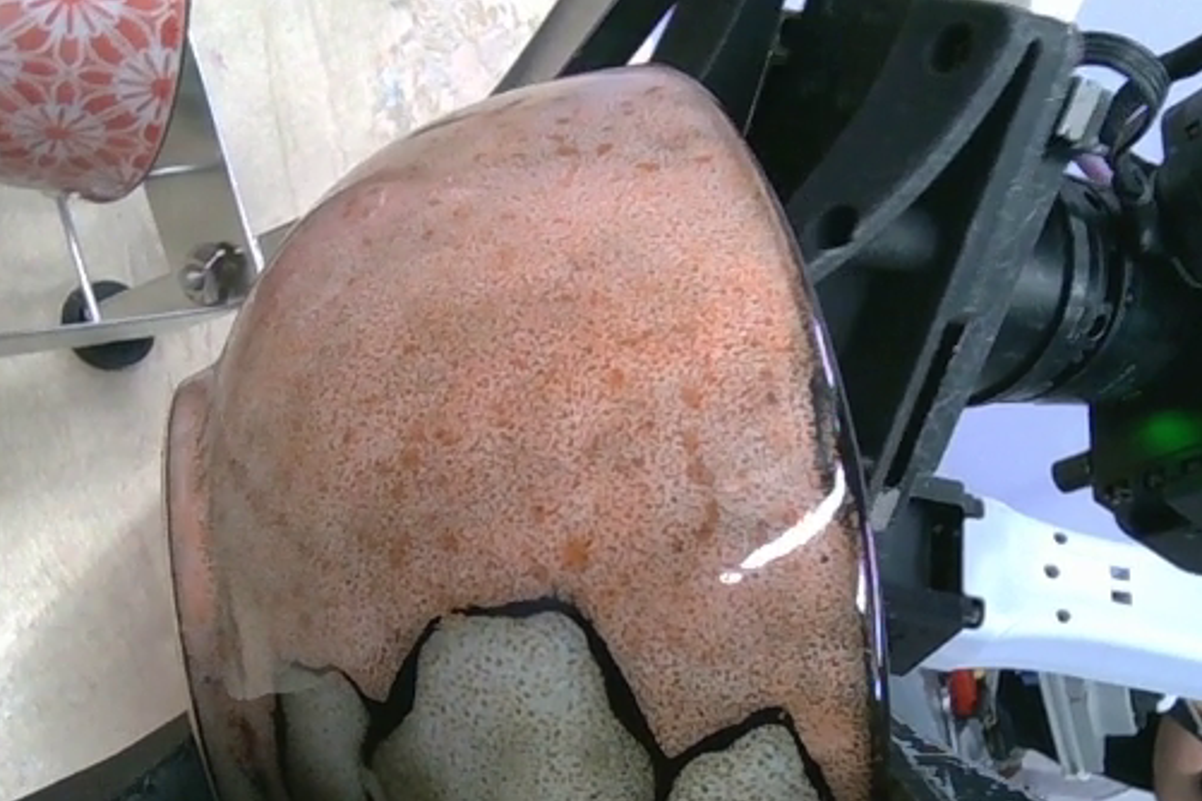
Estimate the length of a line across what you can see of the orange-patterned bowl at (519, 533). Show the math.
True span: about 7.0 cm
Edge pixels: (179, 616), (861, 521)
Span in pixels = sqrt((861 - 179)^2 + (616 - 521)^2) = 689 px
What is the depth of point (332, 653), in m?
0.10
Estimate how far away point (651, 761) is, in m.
0.10
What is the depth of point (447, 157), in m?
0.11
